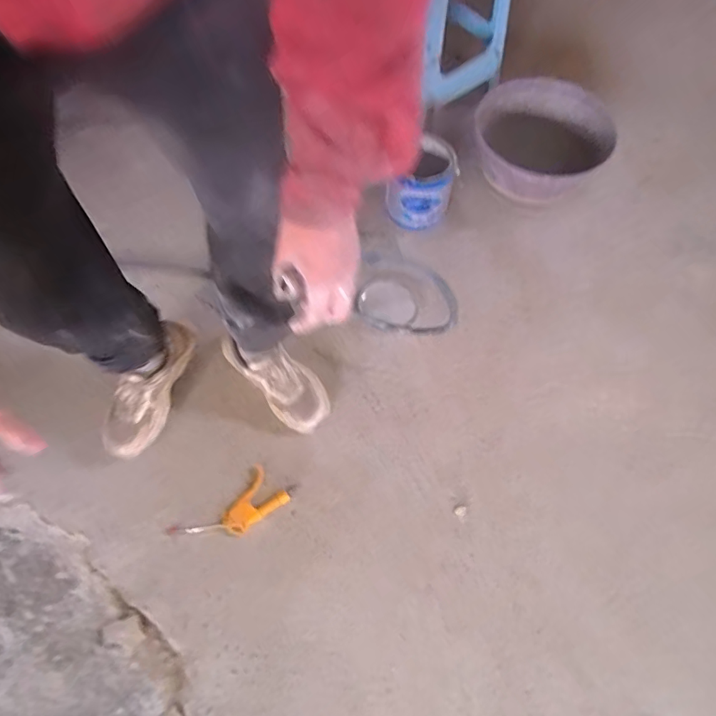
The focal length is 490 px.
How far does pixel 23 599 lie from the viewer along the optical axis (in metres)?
0.903

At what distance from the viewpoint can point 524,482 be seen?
98.7 centimetres

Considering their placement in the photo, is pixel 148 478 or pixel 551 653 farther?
pixel 148 478

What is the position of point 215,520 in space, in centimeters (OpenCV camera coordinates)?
(-26.7, 30.5, 93.3)

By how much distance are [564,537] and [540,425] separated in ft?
0.743

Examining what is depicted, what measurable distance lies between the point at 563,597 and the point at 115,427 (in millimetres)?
882

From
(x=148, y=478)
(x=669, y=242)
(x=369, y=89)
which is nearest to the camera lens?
(x=369, y=89)

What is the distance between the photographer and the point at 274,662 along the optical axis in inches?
33.25

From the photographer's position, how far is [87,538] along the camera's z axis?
942mm

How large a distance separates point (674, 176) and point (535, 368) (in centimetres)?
79.5

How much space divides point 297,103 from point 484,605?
858 mm

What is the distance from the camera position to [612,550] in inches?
36.44

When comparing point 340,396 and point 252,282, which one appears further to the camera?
point 340,396

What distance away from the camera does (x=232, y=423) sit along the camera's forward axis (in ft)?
3.330

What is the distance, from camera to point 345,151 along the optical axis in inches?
15.40

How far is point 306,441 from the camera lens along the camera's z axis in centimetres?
100.7

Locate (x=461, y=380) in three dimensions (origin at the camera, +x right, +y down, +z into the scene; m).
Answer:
(0.227, 0.049, 1.067)

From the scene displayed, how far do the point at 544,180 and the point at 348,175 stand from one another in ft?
3.009

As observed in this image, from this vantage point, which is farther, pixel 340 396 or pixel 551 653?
pixel 340 396

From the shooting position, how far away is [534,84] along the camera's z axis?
1.267 meters

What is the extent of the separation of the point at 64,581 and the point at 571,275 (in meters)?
1.227

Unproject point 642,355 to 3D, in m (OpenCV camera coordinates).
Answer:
(0.645, -0.006, 1.092)

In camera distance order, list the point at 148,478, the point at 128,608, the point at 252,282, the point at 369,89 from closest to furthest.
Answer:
the point at 369,89
the point at 252,282
the point at 128,608
the point at 148,478
